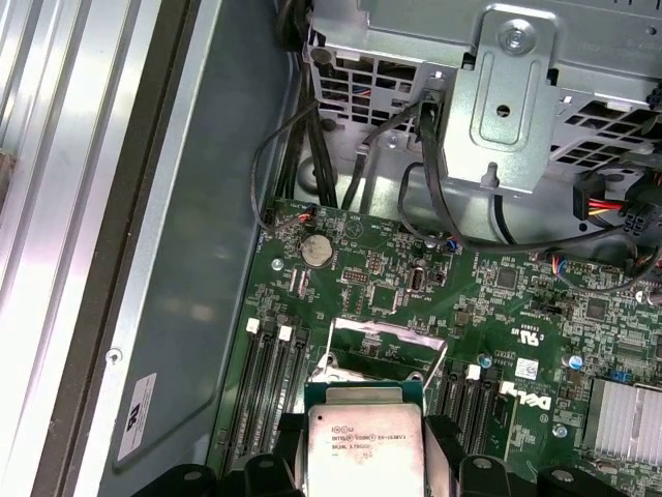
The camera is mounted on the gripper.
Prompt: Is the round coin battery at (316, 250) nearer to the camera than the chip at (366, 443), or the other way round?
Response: chip

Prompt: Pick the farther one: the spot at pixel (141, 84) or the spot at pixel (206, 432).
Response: spot at pixel (206, 432)

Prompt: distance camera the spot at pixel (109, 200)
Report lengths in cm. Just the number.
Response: 12.2

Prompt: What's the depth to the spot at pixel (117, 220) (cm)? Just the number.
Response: 12.1

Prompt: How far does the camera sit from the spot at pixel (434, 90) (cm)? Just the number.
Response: 21.4

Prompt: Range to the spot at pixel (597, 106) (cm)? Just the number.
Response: 20.0

